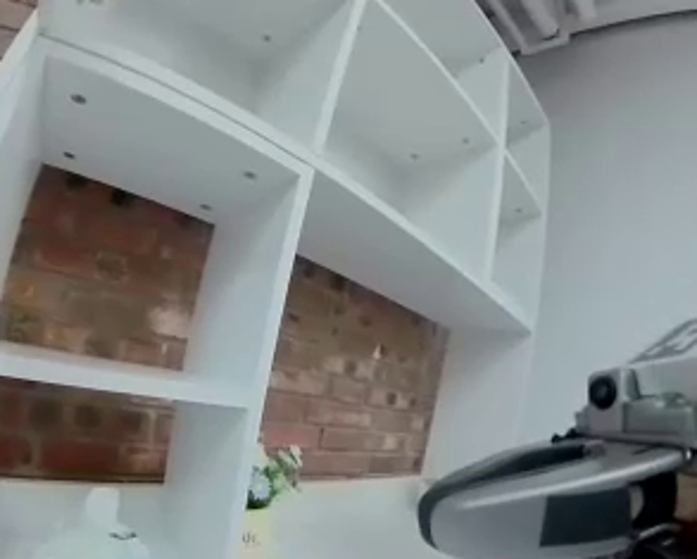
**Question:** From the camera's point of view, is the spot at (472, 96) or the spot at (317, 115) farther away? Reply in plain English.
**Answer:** That would be the spot at (472, 96).

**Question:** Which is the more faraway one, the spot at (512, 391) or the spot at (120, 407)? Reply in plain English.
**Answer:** The spot at (512, 391) is the farther one.

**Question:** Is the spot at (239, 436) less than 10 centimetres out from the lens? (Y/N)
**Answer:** N

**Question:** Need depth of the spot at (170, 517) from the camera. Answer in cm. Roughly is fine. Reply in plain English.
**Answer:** 40 centimetres or so.

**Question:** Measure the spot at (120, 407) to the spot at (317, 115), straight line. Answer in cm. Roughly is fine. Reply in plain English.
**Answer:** Approximately 51 centimetres.

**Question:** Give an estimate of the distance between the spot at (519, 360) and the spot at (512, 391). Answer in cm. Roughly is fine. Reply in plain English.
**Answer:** Roughly 8 centimetres.

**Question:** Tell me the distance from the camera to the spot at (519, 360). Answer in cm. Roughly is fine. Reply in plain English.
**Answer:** Roughly 84 centimetres from the viewpoint.

